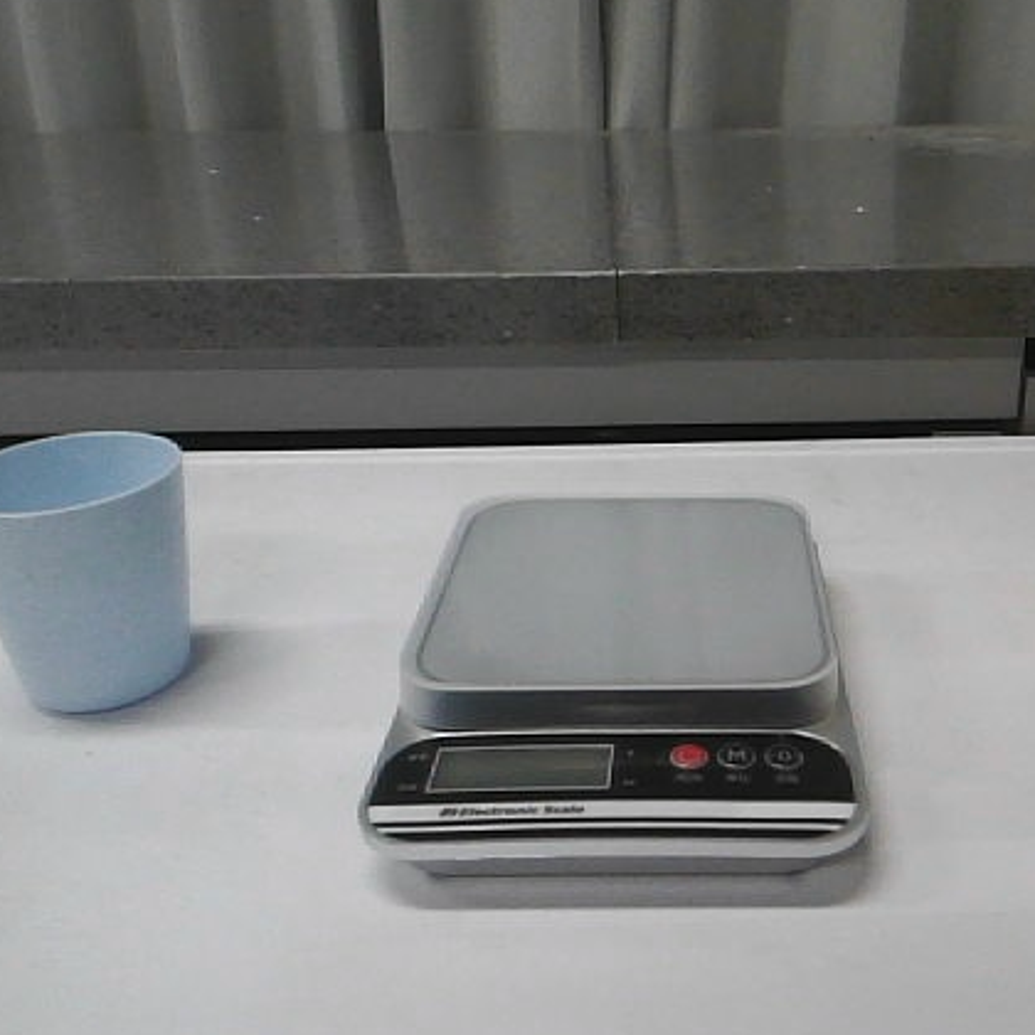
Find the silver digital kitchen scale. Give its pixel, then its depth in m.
(592, 686), 0.378 m
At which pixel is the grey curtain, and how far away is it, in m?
(3, 40), 1.257 m
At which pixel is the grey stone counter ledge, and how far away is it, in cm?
(824, 232), 129.1 cm
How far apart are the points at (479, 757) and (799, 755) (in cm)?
9.8
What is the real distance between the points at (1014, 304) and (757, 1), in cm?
70.2
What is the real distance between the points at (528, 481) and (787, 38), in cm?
79.4
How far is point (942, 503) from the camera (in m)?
0.585
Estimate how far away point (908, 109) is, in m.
1.204
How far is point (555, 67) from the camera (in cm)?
117.7
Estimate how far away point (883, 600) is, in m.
0.497
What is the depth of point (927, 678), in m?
0.440
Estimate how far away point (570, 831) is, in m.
0.335
